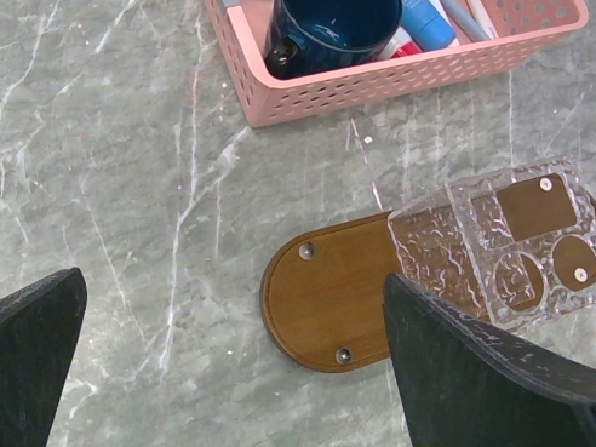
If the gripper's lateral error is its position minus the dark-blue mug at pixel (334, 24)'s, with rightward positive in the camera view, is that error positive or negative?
Negative.

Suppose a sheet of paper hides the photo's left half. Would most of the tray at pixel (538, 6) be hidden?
No.

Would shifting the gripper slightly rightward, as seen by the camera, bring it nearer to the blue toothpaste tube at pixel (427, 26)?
Yes.

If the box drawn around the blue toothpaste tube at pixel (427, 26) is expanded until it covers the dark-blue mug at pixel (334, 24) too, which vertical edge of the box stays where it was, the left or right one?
Right.

